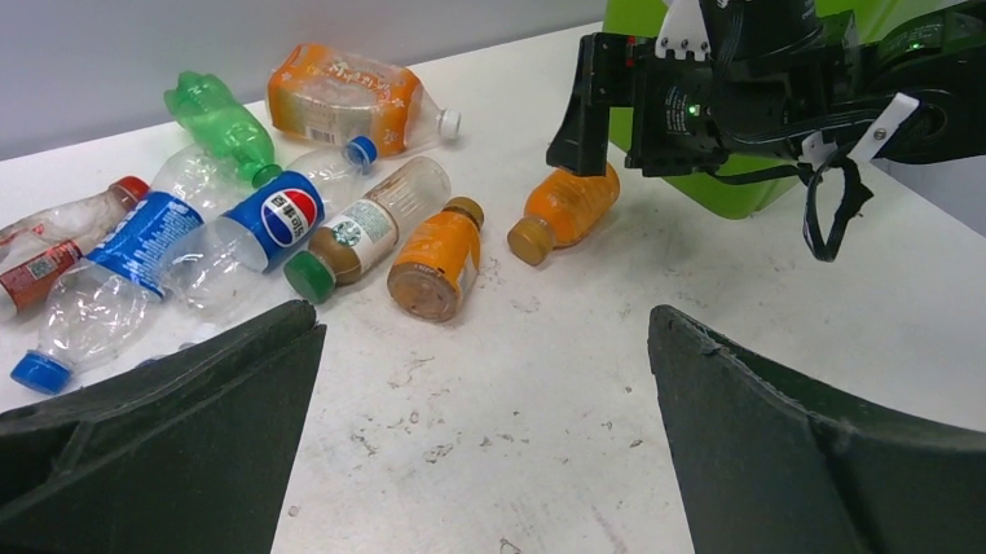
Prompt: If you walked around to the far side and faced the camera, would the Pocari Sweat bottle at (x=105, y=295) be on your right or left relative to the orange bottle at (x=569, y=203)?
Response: Right.

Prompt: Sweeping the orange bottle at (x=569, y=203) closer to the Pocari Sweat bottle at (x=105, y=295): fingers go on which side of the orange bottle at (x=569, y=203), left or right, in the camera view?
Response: Right.

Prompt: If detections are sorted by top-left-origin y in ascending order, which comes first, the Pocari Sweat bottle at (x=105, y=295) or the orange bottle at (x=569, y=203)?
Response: The orange bottle.

